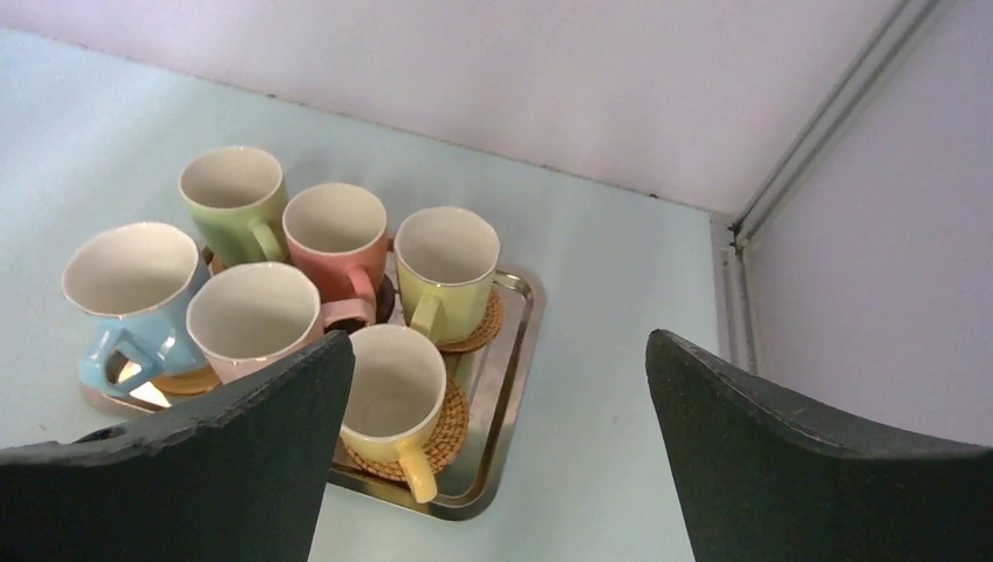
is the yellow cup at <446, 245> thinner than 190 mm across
yes
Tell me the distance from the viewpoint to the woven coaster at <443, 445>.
412 mm
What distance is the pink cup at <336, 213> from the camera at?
433 mm
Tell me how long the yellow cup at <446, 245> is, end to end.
115 mm
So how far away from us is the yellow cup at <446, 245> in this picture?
425 mm
